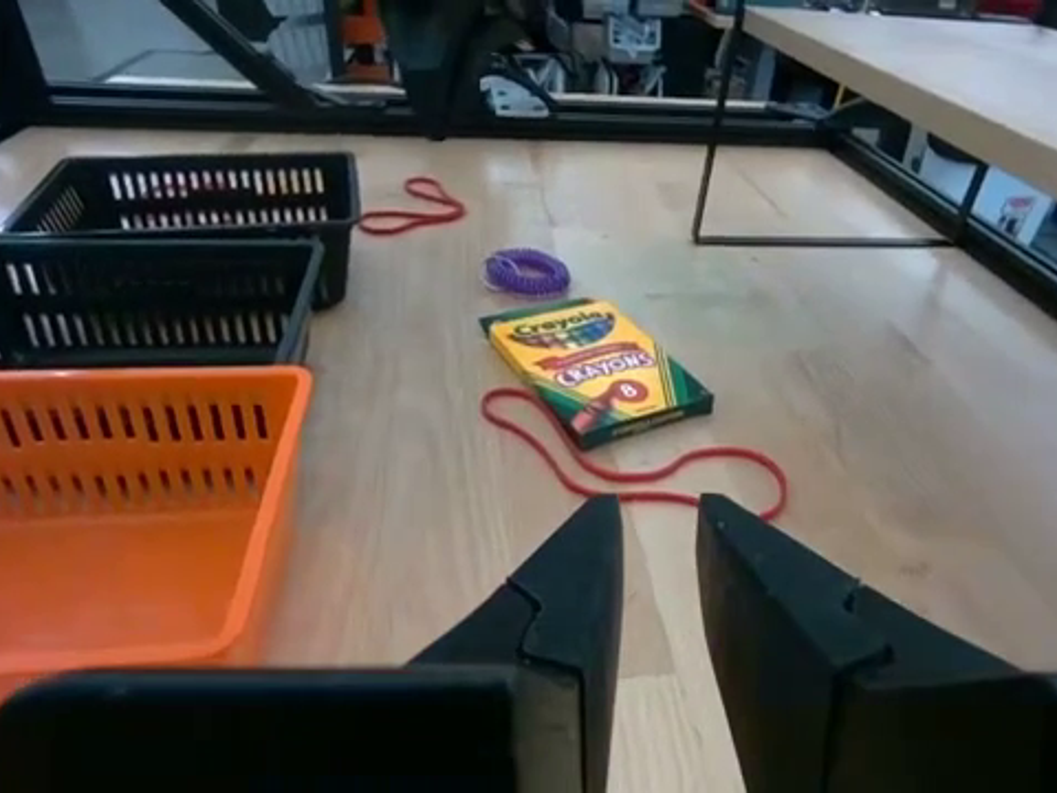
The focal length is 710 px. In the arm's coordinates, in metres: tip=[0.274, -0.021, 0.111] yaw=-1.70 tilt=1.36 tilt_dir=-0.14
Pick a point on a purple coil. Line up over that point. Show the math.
Purple coil: pixel (527, 274)
Going straight down, the gripper lands: below the image
Gap right in the image ≈ -0.043 m
Gap up in the image ≈ 0.322 m
Image right, in the arm's axes = (cos(yaw), sin(yaw)) = (cos(-1.70), sin(-1.70)) = (-0.129, -0.992)
Image up, in the arm's axes = (-sin(yaw), cos(yaw)) = (0.992, -0.129)
Move = gap right · image right + gap up · image up = -0.043 · (-0.129, -0.992) + 0.322 · (0.992, -0.129) = (0.325, 0.001) m
Goal = tip + move = (0.274, -0.021) + (0.325, 0.001) = (0.599, -0.020) m
Distance to move = √(0.325² + 0.001²) = 0.325 m
Lined up before the move (within 0.02 m)? 0.325 ≥ 0.02, so no
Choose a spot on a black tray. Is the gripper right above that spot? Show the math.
Black tray: pixel (183, 197)
Going straight down, the gripper lands: below the image
Gap right in the image ≈ -0.247 m
Gap up in the image ≈ 0.332 m
Image right, in the arm's axes = (cos(yaw), sin(yaw)) = (cos(-1.70), sin(-1.70)) = (-0.129, -0.992)
Image up, in the arm's axes = (-sin(yaw), cos(yaw)) = (0.992, -0.129)
Move = gap right · image right + gap up · image up = -0.247 · (-0.129, -0.992) + 0.332 · (0.992, -0.129) = (0.361, 0.202) m
Goal = tip + move = (0.274, -0.021) + (0.361, 0.202) = (0.635, 0.181) m
Distance to move = √(0.361² + 0.202²) = 0.414 m
Lined up (within 0.02 m)? 0.414 ≥ 0.02, so no
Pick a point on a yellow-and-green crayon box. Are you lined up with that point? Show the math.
Yellow-and-green crayon box: pixel (615, 388)
Going straight down, the gripper lands: below the image
Gap right in the image ≈ 0.007 m
Gap up in the image ≈ 0.194 m
Image right, in the arm's axes = (cos(yaw), sin(yaw)) = (cos(-1.70), sin(-1.70)) = (-0.129, -0.992)
Image up, in the arm's axes = (-sin(yaw), cos(yaw)) = (0.992, -0.129)
Move = gap right · image right + gap up · image up = 0.007 · (-0.129, -0.992) + 0.194 · (0.992, -0.129) = (0.192, -0.032) m
Goal = tip + move = (0.274, -0.021) + (0.192, -0.032) = (0.466, -0.053) m
Distance to move = √(0.192² + (-0.032)²) = 0.195 m
Lined up (within 0.02 m)? 0.195 ≥ 0.02, so no
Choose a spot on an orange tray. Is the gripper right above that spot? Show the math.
Orange tray: pixel (86, 487)
Going straight down, the gripper lands: below the image
Gap right in the image ≈ -0.180 m
Gap up in the image ≈ 0.108 m
Image right, in the arm's axes = (cos(yaw), sin(yaw)) = (cos(-1.70), sin(-1.70)) = (-0.129, -0.992)
Image up, in the arm's axes = (-sin(yaw), cos(yaw)) = (0.992, -0.129)
Move = gap right · image right + gap up · image up = -0.180 · (-0.129, -0.992) + 0.108 · (0.992, -0.129) = (0.130, 0.165) m
Goal = tip + move = (0.274, -0.021) + (0.130, 0.165) = (0.404, 0.144) m
Distance to move = √(0.130² + 0.165²) = 0.210 m
Lined up (within 0.02 m)? 0.210 ≥ 0.02, so no
